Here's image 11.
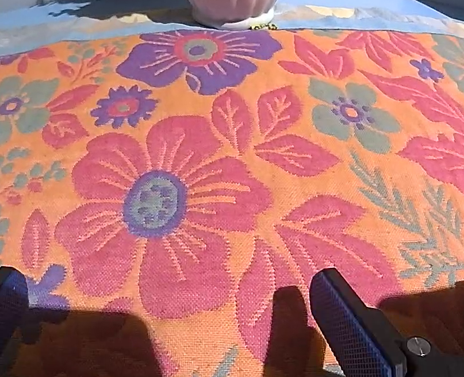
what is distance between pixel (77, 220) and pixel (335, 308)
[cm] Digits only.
11.5
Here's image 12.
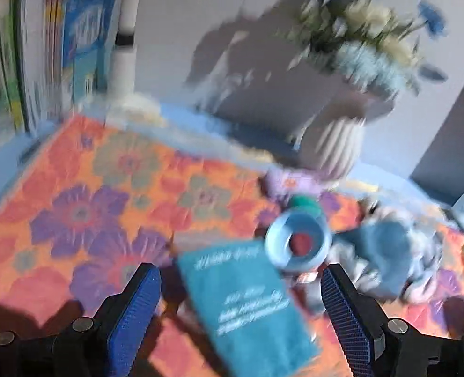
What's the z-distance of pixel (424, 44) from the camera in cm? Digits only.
37.6
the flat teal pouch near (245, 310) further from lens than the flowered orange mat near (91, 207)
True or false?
false
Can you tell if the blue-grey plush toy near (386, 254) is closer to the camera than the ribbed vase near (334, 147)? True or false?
true
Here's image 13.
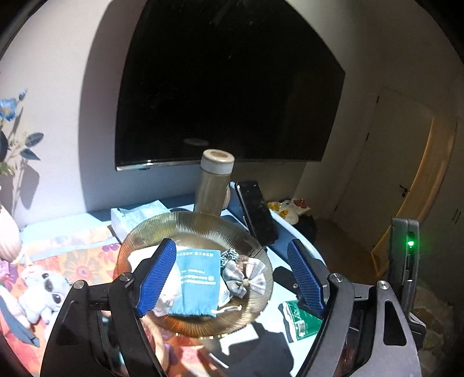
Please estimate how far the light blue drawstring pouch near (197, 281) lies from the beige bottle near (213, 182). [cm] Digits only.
19.9
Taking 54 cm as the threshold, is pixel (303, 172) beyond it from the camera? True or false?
true
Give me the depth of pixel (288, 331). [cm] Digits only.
24.8
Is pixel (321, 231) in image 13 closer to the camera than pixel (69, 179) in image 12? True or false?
false
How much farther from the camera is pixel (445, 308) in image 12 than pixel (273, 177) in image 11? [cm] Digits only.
11.9
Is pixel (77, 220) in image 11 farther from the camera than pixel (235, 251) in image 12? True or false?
false
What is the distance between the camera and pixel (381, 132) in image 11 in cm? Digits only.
19.3
